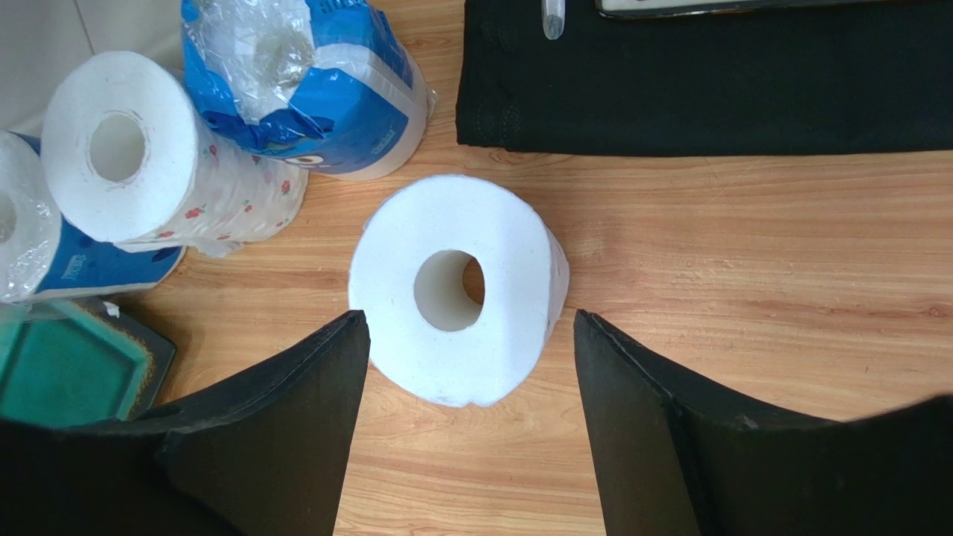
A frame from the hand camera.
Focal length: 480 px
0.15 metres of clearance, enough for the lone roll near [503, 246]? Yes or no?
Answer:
yes
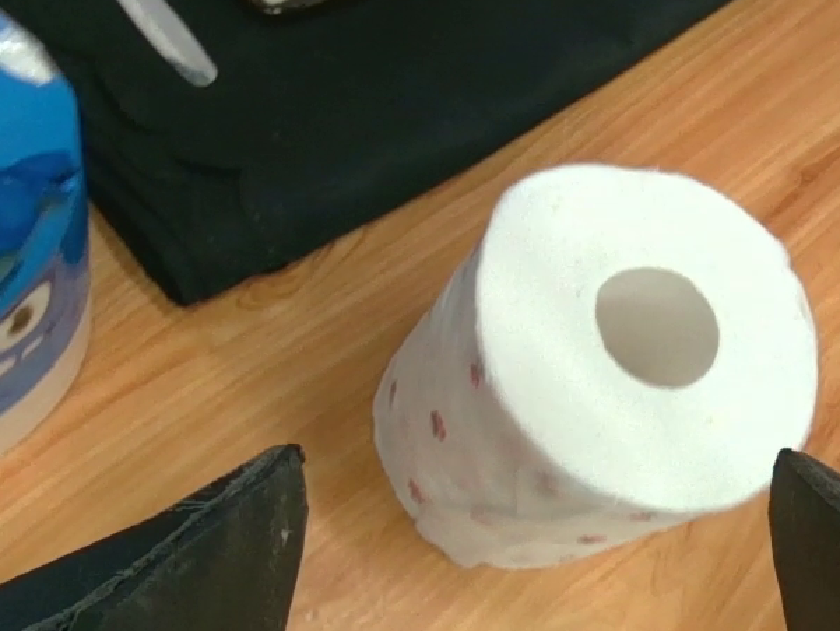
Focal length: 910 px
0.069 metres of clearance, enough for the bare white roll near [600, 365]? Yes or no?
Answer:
no
